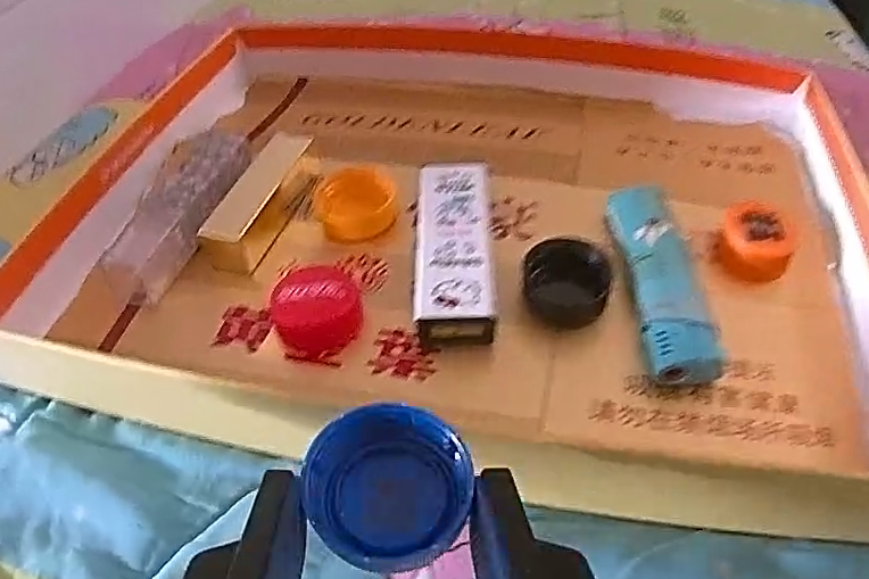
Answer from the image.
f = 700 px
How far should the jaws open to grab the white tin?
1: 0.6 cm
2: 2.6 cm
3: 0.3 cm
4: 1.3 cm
2
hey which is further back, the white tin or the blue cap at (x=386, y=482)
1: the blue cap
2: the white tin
2
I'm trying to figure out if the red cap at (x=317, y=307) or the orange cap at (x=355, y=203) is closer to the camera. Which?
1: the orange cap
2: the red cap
2
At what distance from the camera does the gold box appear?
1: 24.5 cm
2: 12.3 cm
1
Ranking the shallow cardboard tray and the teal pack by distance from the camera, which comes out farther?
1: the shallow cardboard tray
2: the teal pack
2
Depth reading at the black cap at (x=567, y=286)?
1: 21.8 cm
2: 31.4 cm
1
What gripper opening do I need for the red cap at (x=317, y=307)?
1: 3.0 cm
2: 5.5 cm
1
